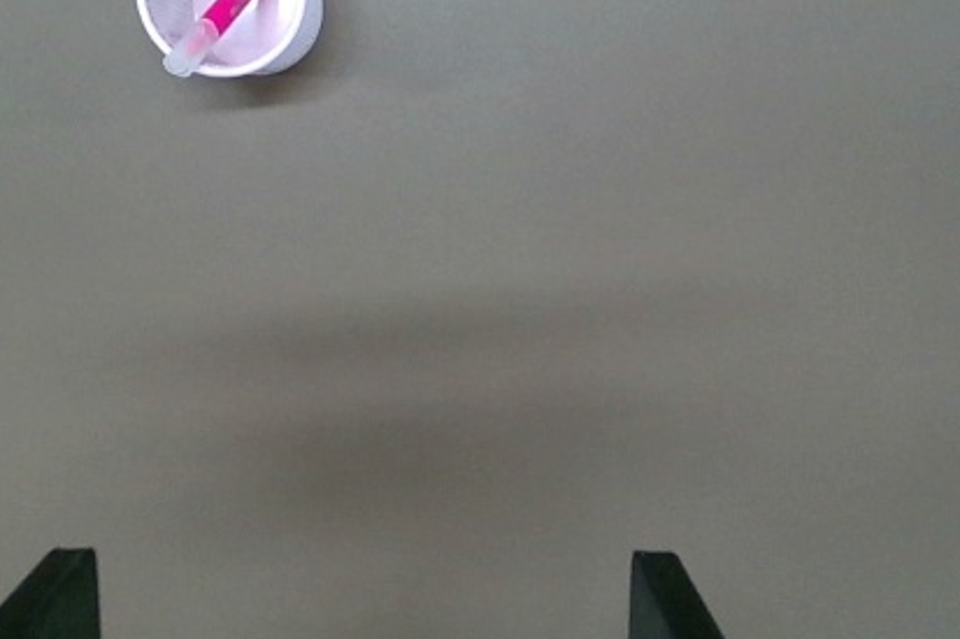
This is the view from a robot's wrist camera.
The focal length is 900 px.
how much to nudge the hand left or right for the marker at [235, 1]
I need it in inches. 3.8 in to the left
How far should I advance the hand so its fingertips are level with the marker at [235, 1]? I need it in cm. about 35.1 cm
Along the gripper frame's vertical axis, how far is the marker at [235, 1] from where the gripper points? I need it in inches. 6.3 in up
